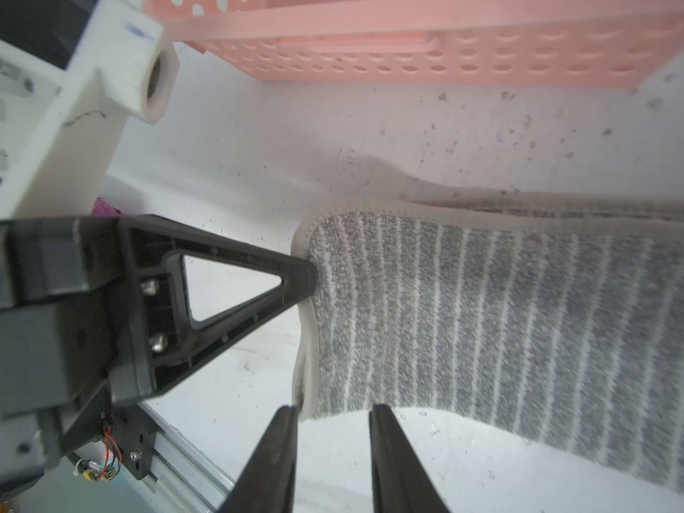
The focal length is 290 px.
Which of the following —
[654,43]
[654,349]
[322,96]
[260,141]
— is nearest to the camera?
[654,43]

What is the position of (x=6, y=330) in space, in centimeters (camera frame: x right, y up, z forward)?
(-8.7, -1.8, 7.2)

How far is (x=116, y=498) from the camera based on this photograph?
351mm

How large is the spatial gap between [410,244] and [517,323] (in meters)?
0.066

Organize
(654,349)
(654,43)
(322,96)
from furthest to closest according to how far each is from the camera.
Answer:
(322,96), (654,349), (654,43)

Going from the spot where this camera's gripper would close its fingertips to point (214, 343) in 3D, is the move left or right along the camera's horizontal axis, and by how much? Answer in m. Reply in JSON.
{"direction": "left", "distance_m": 0.051}

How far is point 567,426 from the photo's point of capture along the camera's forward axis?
0.487 ft

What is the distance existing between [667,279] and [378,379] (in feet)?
0.463

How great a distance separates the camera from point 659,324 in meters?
0.129

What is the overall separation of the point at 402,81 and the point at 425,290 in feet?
0.395

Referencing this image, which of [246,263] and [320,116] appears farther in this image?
[320,116]

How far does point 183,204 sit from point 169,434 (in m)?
0.227

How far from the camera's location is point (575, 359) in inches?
5.57

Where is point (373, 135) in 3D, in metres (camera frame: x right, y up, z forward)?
(0.021, 0.074, 0.190)

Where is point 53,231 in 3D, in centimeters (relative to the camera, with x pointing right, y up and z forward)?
(-7.8, 0.6, 7.6)

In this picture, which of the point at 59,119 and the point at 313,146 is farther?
the point at 313,146

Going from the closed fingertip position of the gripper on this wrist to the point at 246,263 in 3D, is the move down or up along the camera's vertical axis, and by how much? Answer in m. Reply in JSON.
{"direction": "up", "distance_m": 0.048}

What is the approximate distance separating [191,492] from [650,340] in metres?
0.385

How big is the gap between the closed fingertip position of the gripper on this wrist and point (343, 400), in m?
0.082

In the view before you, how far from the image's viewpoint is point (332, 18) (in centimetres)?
11.9

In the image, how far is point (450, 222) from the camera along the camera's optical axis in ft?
0.501

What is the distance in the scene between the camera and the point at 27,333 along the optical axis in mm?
73

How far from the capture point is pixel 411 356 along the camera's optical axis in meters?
0.169

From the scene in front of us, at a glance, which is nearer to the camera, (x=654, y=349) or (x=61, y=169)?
(x=61, y=169)

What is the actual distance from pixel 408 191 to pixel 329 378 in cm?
11.6

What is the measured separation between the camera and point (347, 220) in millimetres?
156

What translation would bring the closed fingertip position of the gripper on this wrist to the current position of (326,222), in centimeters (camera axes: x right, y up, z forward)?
(-0.7, 6.7, 5.8)
